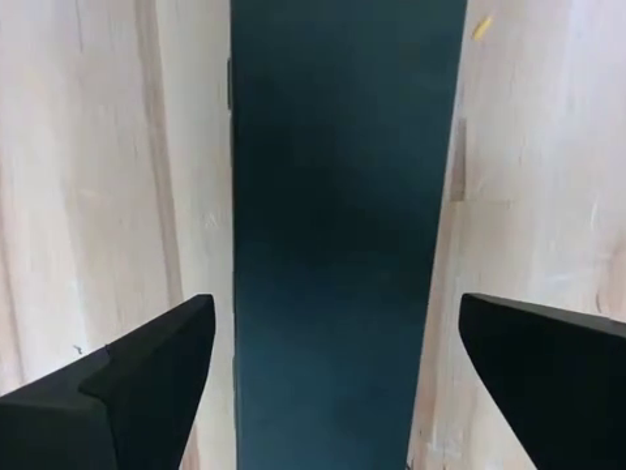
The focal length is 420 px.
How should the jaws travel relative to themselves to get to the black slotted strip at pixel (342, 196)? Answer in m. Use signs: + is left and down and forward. [-0.001, -0.029, 0.005]
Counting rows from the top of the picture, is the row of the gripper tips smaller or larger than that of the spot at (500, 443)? smaller
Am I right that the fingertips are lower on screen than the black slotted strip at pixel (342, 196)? yes
